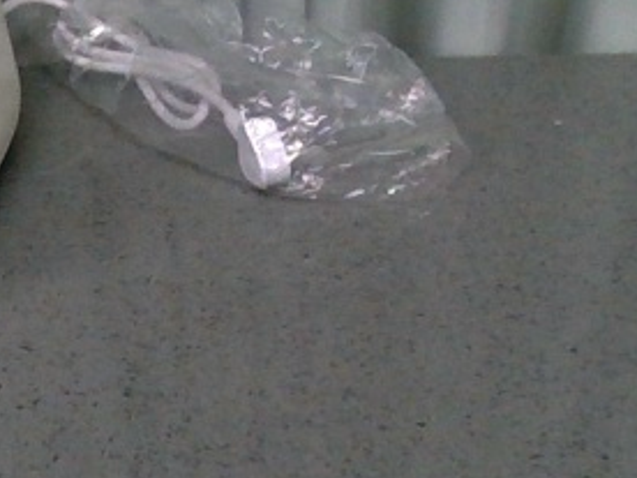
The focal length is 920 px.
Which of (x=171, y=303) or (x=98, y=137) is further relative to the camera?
(x=98, y=137)

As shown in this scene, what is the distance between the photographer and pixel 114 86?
0.51 meters

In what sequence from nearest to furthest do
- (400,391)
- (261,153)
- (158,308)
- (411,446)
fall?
(411,446) → (400,391) → (158,308) → (261,153)

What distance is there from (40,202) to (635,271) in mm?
277

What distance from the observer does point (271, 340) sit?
0.37 meters

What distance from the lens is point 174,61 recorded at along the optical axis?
0.49 metres

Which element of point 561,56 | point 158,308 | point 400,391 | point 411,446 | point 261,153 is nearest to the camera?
point 411,446

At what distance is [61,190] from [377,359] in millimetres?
194

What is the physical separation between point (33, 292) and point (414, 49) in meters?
0.31

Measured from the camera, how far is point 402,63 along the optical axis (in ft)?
1.50

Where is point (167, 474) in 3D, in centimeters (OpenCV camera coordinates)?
(-5.2, 8.1, 31.0)

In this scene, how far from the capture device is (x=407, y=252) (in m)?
0.42

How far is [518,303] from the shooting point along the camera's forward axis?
391 millimetres

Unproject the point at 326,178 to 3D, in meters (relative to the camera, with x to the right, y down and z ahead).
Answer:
(0.003, -0.028, 0.444)

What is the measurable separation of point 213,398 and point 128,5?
0.27 metres

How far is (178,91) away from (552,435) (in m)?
0.27

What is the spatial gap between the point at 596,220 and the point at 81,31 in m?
0.30

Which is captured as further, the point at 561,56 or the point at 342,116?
the point at 561,56

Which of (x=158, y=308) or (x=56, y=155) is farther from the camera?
(x=56, y=155)

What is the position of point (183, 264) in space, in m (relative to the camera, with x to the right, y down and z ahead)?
(-0.061, 0.012, 0.409)

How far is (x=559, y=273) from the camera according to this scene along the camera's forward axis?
40.8 centimetres

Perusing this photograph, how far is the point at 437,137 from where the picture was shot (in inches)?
17.90

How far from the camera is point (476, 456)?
0.32 meters
